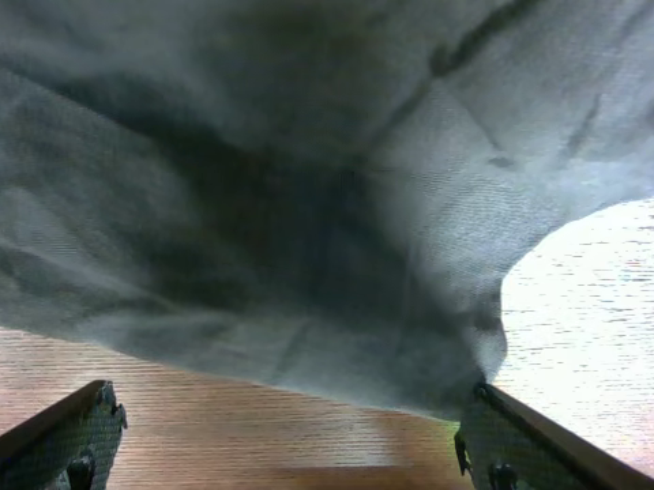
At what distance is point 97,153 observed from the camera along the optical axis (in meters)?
0.09

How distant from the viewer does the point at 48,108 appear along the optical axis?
84 millimetres

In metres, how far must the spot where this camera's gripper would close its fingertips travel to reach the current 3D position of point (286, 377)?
0.03

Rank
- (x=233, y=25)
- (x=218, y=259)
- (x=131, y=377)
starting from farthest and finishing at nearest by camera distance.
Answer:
1. (x=131, y=377)
2. (x=218, y=259)
3. (x=233, y=25)

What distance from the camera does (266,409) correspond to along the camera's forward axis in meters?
0.14

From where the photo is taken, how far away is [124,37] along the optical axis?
77 mm

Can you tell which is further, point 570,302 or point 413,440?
point 413,440

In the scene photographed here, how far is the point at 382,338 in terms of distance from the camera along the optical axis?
0.382 ft

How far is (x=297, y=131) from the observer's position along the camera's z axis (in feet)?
0.30

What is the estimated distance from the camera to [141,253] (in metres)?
0.10

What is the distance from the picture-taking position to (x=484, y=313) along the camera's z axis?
0.389ft

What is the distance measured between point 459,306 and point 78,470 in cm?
9.1

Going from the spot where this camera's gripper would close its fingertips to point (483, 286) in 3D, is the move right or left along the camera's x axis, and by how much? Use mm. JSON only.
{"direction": "right", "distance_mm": 47}

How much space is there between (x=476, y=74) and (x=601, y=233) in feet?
0.17

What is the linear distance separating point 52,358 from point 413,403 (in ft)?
0.34

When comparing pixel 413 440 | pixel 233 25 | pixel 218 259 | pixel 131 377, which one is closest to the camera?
pixel 233 25

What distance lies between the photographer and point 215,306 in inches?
4.26

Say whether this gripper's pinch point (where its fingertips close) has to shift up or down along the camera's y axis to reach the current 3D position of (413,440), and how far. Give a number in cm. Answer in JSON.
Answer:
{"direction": "down", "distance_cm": 3.2}

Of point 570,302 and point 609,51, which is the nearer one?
point 609,51

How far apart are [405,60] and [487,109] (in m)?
0.02

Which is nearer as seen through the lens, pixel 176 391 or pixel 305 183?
pixel 305 183

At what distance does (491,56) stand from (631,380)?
0.11 meters

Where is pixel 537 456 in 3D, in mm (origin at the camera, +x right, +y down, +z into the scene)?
(33, 33, 72)

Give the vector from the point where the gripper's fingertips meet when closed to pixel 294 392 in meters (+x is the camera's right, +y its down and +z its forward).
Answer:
(-0.002, 0.010, 0.039)

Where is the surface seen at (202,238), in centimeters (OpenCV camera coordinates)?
(-2.9, -0.1, 10.1)

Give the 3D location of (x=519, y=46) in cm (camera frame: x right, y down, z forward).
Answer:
(3.5, -3.6, 8.3)

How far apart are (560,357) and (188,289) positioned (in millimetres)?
106
